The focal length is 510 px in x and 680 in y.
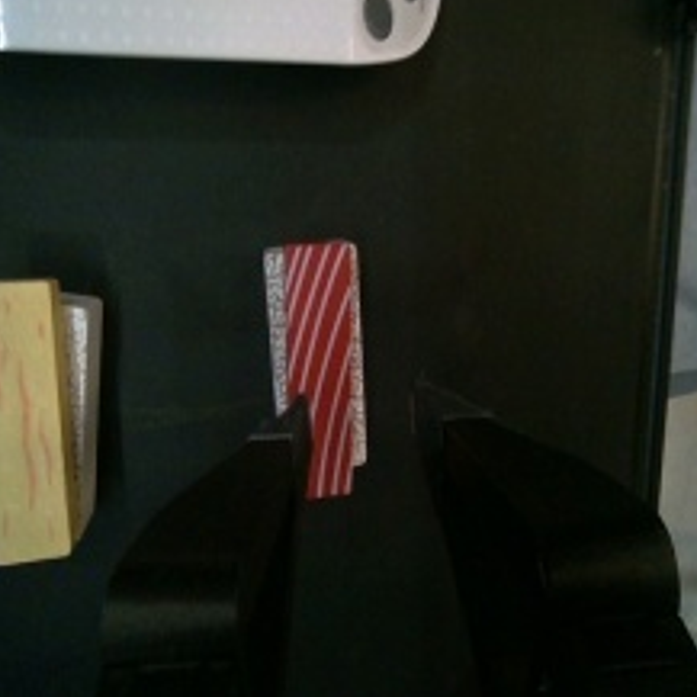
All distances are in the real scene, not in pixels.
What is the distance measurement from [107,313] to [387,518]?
5.67 inches

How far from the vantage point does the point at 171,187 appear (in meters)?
0.20

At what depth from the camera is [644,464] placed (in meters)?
0.29

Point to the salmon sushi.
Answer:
(322, 364)

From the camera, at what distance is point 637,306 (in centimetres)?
25.9

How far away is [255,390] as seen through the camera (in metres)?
0.22

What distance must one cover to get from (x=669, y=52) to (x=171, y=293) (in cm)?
25.6

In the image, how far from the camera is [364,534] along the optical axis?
0.805 feet

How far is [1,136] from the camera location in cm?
19.0

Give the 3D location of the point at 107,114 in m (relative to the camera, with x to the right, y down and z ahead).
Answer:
(-0.095, -0.069, 0.196)

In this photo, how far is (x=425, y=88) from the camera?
0.22 meters

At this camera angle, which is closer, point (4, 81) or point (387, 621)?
point (4, 81)

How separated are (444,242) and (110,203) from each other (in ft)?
0.47

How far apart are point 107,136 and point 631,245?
248mm

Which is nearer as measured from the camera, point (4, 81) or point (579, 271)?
point (4, 81)

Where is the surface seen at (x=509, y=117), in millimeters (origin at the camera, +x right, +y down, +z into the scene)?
(75, -81, 231)

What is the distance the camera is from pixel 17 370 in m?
0.18
